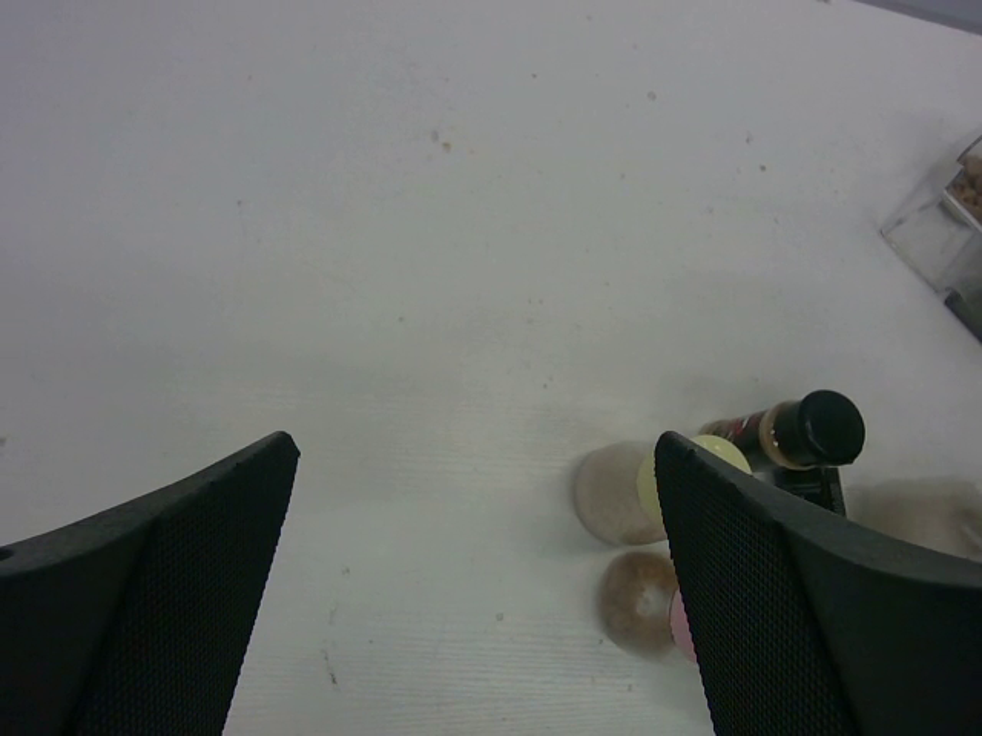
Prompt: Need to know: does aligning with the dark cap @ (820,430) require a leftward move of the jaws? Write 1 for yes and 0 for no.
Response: 0

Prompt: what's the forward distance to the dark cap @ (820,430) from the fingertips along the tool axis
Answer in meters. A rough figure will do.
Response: 0.10

